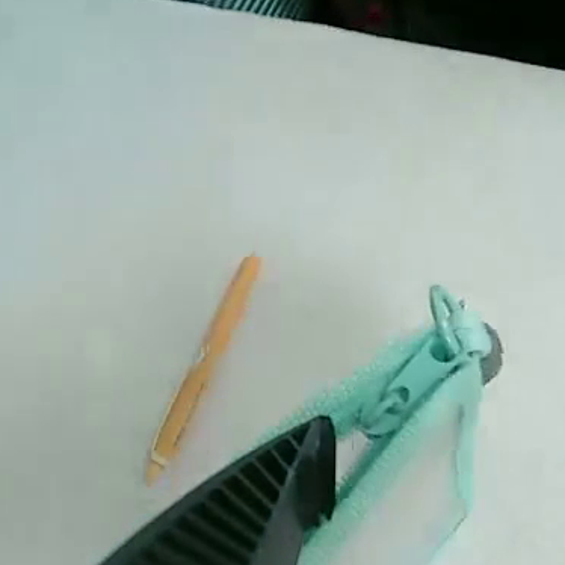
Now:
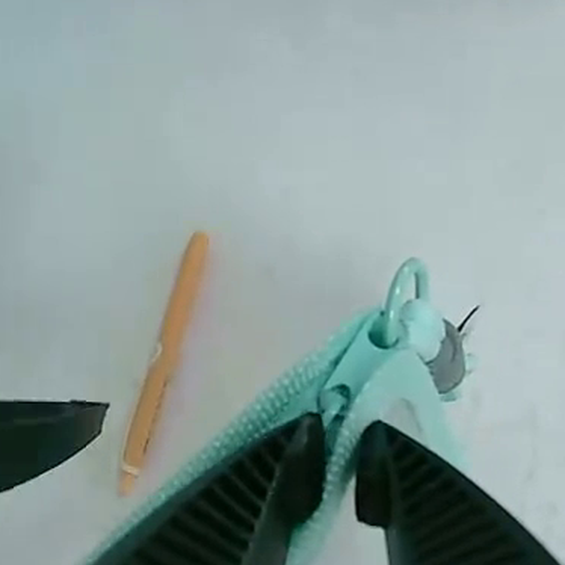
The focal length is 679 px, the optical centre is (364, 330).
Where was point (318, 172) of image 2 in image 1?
[365, 218]
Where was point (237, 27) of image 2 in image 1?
[309, 87]
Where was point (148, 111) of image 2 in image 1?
[220, 147]
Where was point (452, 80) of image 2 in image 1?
[492, 155]
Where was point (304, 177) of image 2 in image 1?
[352, 220]
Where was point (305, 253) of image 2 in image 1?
[345, 286]
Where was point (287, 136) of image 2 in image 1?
[341, 184]
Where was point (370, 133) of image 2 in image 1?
[416, 190]
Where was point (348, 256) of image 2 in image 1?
[383, 293]
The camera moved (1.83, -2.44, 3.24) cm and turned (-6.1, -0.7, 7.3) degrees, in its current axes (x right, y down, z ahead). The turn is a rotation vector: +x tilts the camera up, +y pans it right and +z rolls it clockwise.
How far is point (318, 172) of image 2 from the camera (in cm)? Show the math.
Same point in image 1: (365, 218)
Lens distortion: small
Without the rotation = (365, 218) rotated by (6.1, 0.7, -7.3) degrees = (354, 143)
Shift in x = 354 - 318 = 36 px
Pixels from centre = 354 - 364 = -10 px
Depth = (focal length * move right - pixels from centre * move ahead) / shift = (679 * 1.83 - (-10) * 3.24) / 36 = (1242.57 - (-32.4)) / 36 = 1274.97 / 36 = 35.4 cm
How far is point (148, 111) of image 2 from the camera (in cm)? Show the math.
Same point in image 1: (220, 147)
Lens distortion: small
Without the rotation = (220, 147) rotated by (6.1, 0.7, -7.3) degrees = (196, 88)
Shift in x = 196 - 148 = 48 px
Pixels from centre = 196 - 364 = -168 px
Depth = (focal length * move right - pixels from centre * move ahead) / shift = (679 * 1.83 - (-168) * 3.24) / 48 = (1242.57 - (-544.32)) / 48 = 1786.89 / 48 = 37.2 cm
